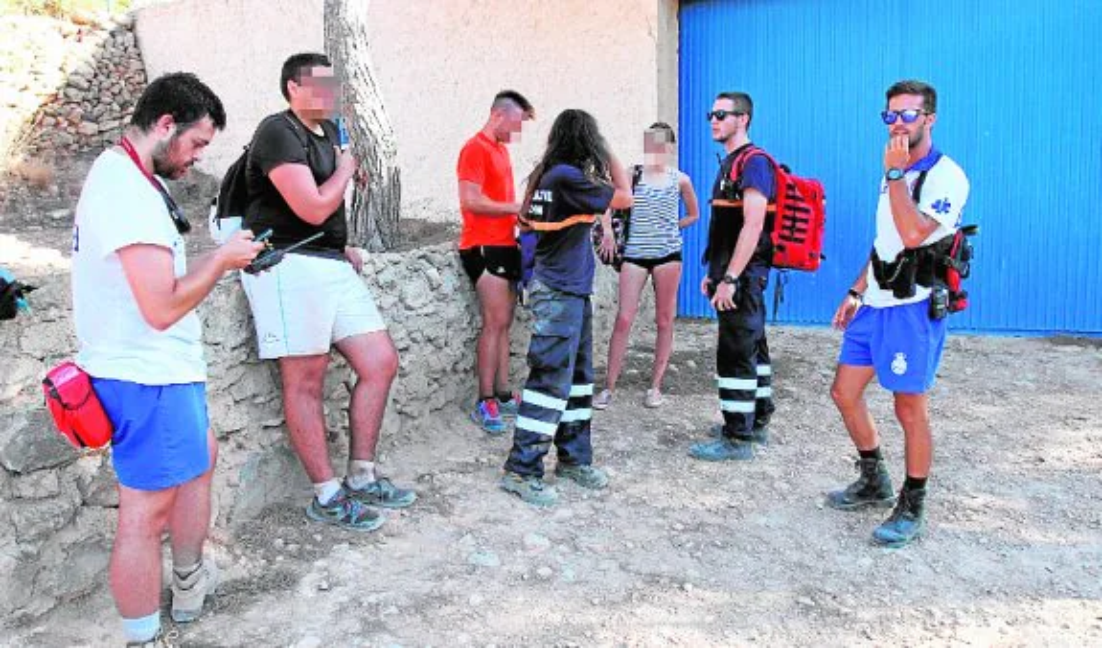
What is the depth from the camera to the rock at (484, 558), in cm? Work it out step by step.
Edge pixels: (467, 558), (500, 560)
Actual span across the line of sight: about 13.0 cm
Span in pixels = sqrt((500 - 467)^2 + (560 - 558)^2) = 33 px
Focal length: about 1010 px
Distance from the camera = focal length * actual span / span in pixels = 1010 * 13.0 / 33 = 397.9 cm
